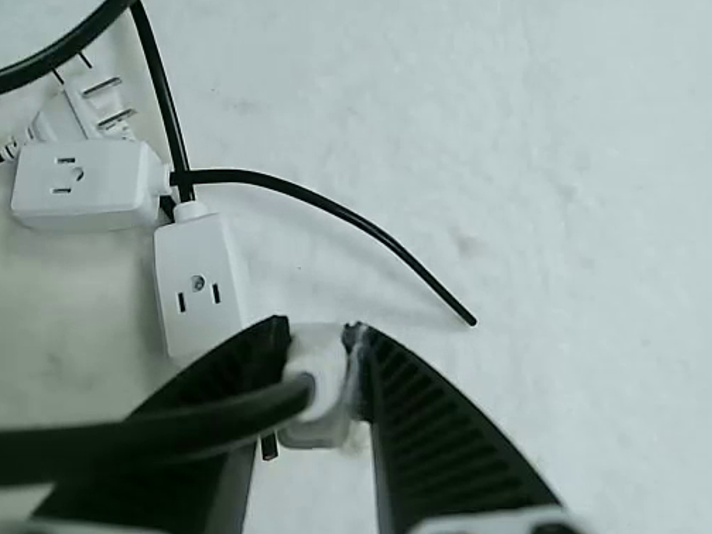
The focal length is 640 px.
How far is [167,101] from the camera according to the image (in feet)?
0.825

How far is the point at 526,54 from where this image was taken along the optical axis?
27.1 cm

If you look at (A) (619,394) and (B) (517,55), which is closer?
(A) (619,394)

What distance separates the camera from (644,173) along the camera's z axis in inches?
10.03

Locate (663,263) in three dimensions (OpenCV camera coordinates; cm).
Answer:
(11.3, -0.1, 24.3)

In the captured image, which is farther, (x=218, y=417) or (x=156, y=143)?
(x=156, y=143)

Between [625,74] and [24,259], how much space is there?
0.816ft

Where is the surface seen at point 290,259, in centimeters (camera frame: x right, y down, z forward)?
(-2.5, -0.3, 23.9)

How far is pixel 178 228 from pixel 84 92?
0.074m

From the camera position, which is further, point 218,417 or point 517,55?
point 517,55

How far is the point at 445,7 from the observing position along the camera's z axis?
0.278 meters

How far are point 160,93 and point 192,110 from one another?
0.55 inches

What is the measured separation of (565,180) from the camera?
0.253 metres

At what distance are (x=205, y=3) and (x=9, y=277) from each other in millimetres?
141

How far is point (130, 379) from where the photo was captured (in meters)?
0.222

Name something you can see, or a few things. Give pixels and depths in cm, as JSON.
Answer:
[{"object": "free socket", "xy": [198, 290], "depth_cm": 21.2}, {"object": "plug", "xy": [314, 408], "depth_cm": 12.1}]

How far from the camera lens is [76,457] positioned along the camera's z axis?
0.258 ft

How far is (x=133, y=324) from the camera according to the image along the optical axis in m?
0.229
